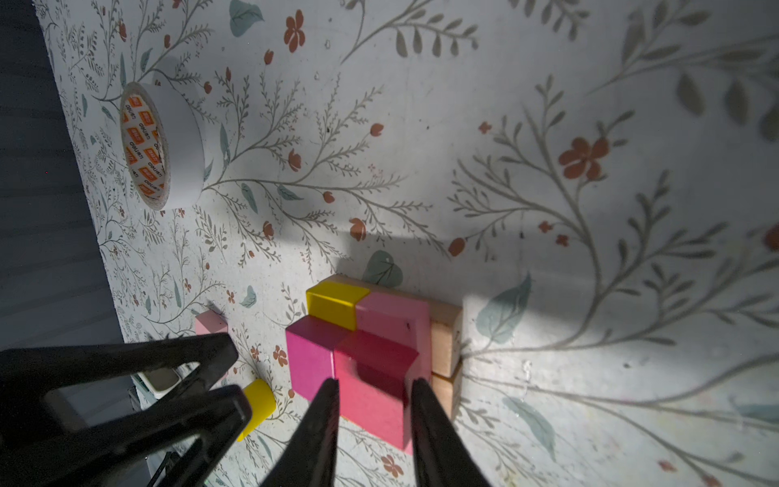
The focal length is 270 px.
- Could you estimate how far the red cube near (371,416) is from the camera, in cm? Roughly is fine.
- ~10 cm
